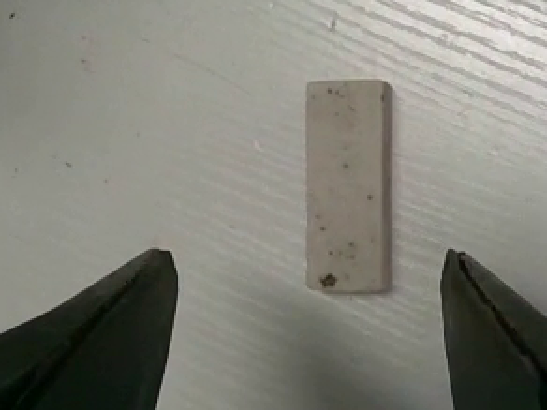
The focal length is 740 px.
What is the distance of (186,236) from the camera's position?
215 mm

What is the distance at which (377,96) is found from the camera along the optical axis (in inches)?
7.24

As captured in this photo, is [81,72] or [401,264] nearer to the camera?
[401,264]

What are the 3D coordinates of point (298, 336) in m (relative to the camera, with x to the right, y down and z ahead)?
(0.007, 0.036, 0.204)

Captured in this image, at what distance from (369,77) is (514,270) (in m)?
0.06

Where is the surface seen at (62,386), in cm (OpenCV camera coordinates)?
(-2.6, 2.2, 9.3)

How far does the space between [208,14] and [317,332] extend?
0.310ft

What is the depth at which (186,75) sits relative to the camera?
213mm

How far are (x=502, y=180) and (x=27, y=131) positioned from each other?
5.67 inches

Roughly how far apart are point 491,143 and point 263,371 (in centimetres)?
8.9

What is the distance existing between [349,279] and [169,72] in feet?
0.26

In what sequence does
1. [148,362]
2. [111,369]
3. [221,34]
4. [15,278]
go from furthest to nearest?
1. [15,278]
2. [221,34]
3. [148,362]
4. [111,369]

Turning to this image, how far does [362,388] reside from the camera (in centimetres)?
19.9

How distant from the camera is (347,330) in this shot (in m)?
0.20

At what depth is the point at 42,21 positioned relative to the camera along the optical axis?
0.23 meters

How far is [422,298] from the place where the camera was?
0.629ft

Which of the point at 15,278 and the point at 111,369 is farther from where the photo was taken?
the point at 15,278

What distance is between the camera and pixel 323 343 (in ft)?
0.66

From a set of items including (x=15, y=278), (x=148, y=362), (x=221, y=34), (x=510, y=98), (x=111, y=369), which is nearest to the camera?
(x=111, y=369)

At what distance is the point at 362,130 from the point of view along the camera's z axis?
185 millimetres

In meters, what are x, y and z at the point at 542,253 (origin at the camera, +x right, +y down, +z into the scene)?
(0.068, 0.012, 0.180)

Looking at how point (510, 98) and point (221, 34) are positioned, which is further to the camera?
point (221, 34)

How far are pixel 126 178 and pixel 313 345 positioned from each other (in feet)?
0.24
